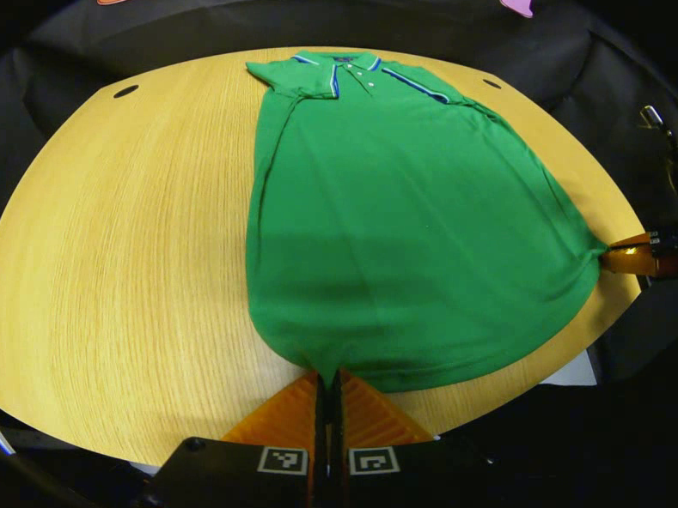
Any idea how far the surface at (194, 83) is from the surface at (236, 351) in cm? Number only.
43.1

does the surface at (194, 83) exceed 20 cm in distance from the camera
Yes.

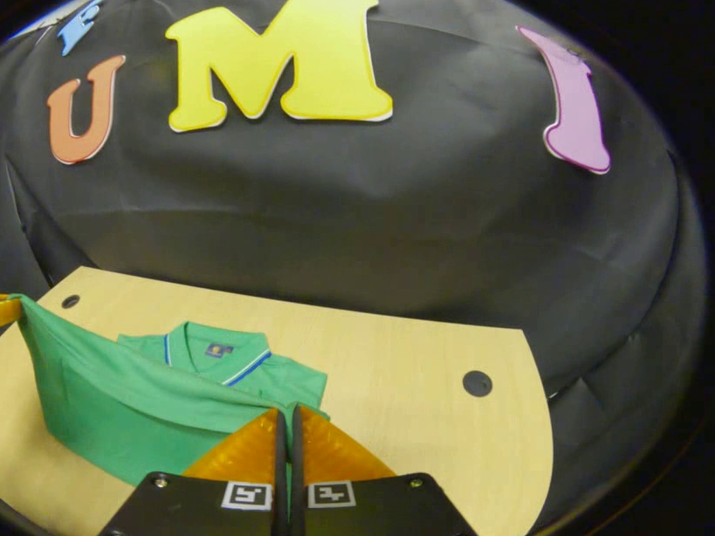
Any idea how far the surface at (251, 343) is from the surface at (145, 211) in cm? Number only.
35.5

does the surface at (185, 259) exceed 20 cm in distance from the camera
Yes.

